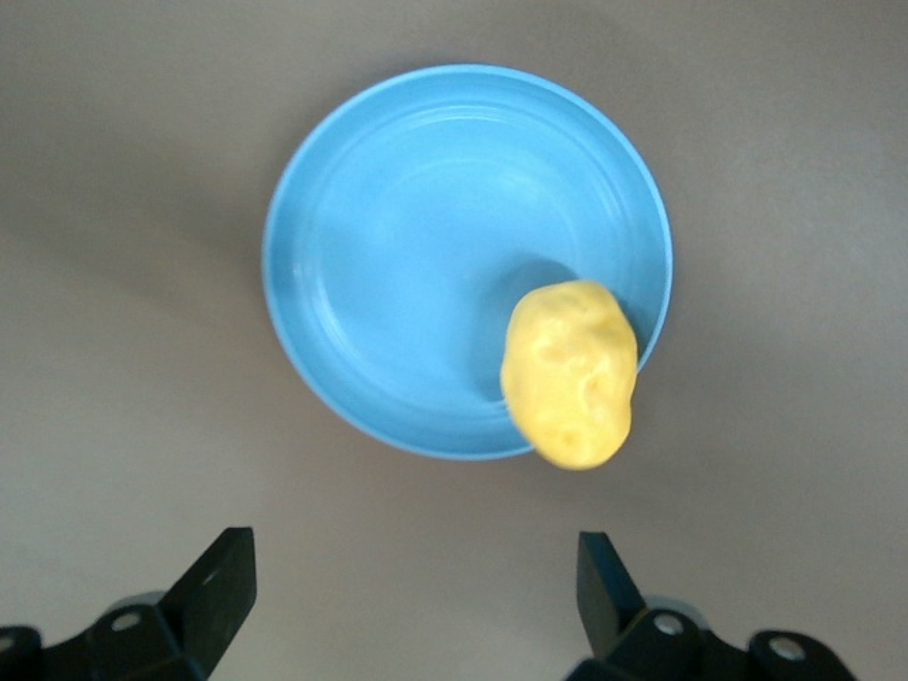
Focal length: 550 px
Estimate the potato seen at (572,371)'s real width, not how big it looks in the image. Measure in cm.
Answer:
Width-wise, the potato seen at (572,371) comes in at 6.3 centimetres.
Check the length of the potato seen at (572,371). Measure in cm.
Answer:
Lengthwise, the potato seen at (572,371) comes in at around 9.2 centimetres.
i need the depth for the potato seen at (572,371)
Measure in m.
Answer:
The potato seen at (572,371) lies at roughly 0.246 metres from the camera.
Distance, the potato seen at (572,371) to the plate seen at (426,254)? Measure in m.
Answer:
The potato seen at (572,371) and the plate seen at (426,254) sit about 0.097 metres from each other.
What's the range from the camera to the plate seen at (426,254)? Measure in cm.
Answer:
The camera is separated from the plate seen at (426,254) by 28.3 centimetres.
